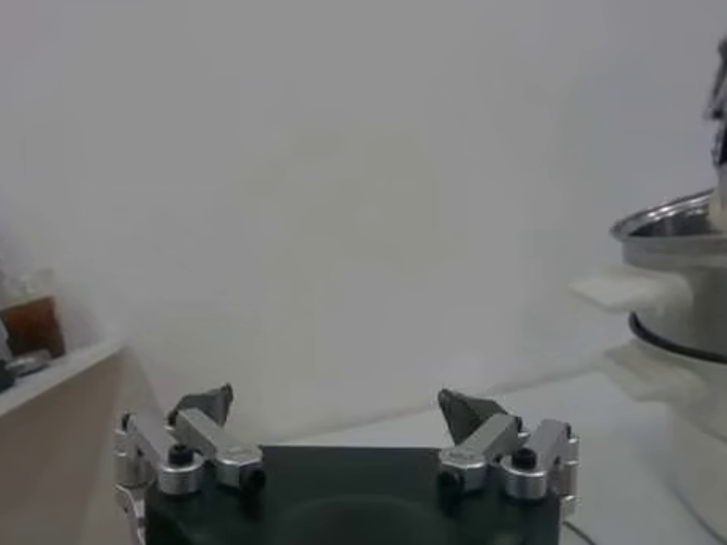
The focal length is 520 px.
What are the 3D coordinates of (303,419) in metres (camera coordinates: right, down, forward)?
(-0.084, 0.202, 0.715)

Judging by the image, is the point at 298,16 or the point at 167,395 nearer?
the point at 298,16

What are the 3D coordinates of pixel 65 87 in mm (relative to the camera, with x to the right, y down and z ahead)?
(-410, -254, 682)

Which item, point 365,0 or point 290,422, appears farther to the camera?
point 290,422

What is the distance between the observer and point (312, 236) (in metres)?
0.69

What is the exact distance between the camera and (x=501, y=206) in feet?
2.20

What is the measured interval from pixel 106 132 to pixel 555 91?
22.95 inches

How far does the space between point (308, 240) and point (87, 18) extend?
0.42 meters

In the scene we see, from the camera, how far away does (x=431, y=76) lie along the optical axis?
0.66 metres

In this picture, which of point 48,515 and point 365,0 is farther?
point 48,515

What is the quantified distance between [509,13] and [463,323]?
383 millimetres

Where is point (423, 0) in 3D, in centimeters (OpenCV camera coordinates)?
(7.2, -33.3, 65.0)

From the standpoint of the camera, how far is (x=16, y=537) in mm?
781

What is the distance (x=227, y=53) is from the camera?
66.6cm

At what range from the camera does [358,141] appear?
0.67 metres

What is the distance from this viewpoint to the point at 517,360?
2.262 feet

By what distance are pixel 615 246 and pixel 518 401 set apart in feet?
0.74

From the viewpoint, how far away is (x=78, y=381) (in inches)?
28.94

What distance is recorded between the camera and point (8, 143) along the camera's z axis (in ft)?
2.28

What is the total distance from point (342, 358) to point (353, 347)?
0.85 inches

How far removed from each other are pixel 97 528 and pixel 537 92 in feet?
2.89
